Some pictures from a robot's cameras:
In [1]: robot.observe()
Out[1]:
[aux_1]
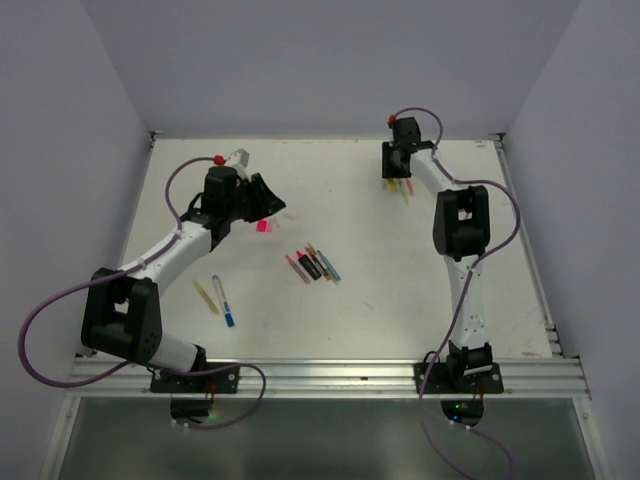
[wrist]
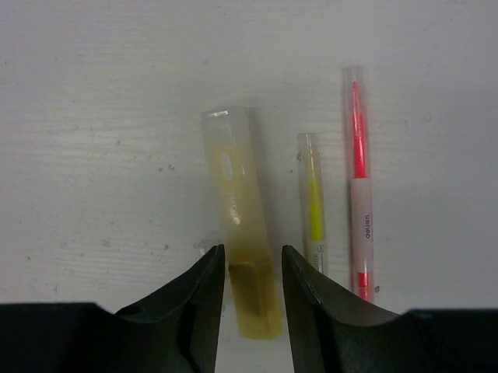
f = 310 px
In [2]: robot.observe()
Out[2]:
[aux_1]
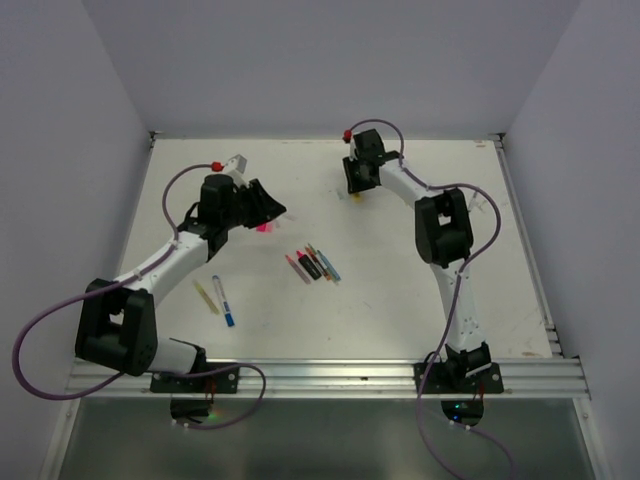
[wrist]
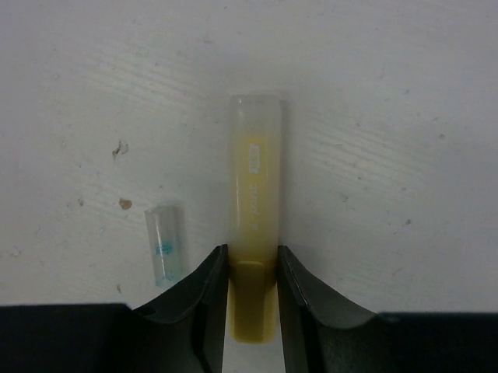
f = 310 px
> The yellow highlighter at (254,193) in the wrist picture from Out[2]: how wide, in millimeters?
21 mm.
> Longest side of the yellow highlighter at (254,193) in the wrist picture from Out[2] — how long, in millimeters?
113 mm.
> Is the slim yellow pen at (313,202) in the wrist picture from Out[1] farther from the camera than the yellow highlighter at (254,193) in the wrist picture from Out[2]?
Yes.
